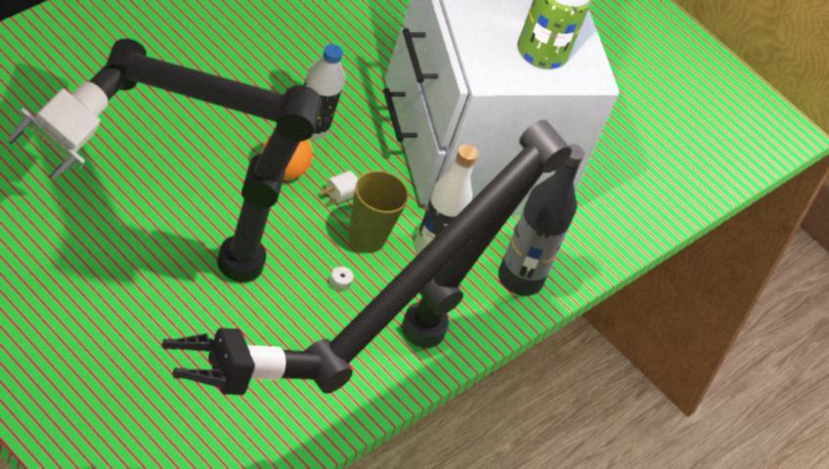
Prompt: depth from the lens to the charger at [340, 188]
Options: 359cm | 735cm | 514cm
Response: 359cm

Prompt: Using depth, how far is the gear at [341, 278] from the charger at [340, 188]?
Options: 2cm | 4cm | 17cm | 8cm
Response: 17cm

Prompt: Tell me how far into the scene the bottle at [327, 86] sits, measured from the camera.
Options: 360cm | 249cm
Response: 360cm

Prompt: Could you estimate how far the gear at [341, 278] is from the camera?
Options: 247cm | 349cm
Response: 349cm

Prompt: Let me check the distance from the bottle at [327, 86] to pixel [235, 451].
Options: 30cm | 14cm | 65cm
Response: 65cm

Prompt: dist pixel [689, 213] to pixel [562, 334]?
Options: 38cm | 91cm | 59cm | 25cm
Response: 91cm

